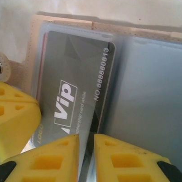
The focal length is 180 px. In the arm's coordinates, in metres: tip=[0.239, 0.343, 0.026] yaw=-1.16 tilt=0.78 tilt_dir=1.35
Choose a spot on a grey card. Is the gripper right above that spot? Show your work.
Grey card: at (77, 73)
Going straight down, the gripper lands at: (94, 138)
Gap right in the picture ≈ -0.011 m
Gap up in the picture ≈ 0.037 m
Picture right, in the arm's axes = (cos(yaw), sin(yaw)) = (cos(-1.16), sin(-1.16)) = (0.399, -0.917)
Picture up, in the arm's axes = (-sin(yaw), cos(yaw)) = (0.917, 0.399)
Move = gap right · picture right + gap up · picture up = -0.011 · (0.399, -0.917) + 0.037 · (0.917, 0.399) = (0.030, 0.025) m
New position = tip + move = (0.239, 0.343) + (0.030, 0.025) = (0.269, 0.368) m
Length of the move = √(0.030² + 0.025²) = 0.039 m
Lined up (within 0.02 m)? 0.039 ≥ 0.02, so no
